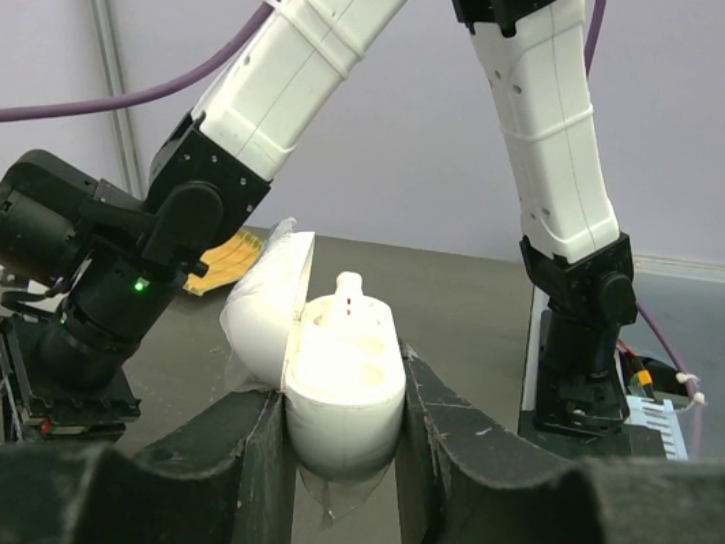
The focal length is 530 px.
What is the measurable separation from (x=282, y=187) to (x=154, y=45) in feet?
1.017

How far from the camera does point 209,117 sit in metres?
0.298

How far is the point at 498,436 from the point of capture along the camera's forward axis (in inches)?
3.24

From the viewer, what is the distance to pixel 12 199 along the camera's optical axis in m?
0.284

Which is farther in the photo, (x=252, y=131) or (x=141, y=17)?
(x=141, y=17)

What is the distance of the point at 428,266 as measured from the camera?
74.3 centimetres

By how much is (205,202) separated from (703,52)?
0.649m

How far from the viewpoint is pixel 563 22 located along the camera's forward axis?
0.339 meters

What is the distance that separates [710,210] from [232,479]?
2.693ft

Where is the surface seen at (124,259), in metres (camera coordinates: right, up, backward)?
(-0.143, 0.007, -0.314)

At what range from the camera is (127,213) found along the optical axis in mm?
302

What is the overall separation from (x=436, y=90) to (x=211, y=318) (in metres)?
0.442

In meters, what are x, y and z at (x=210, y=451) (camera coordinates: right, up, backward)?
(-0.022, -0.025, -0.074)

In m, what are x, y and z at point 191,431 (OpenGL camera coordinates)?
(-0.028, -0.026, -0.084)

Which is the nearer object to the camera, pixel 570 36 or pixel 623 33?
pixel 570 36

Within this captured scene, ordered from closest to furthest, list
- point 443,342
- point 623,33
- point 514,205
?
point 443,342
point 623,33
point 514,205

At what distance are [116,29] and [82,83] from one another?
108 mm

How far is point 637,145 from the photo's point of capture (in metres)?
0.716

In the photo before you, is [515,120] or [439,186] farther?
[439,186]

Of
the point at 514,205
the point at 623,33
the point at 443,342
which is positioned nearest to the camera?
the point at 443,342

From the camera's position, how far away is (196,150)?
29.8 centimetres

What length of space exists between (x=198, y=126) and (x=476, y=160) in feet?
1.820

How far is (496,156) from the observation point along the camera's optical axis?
773 millimetres
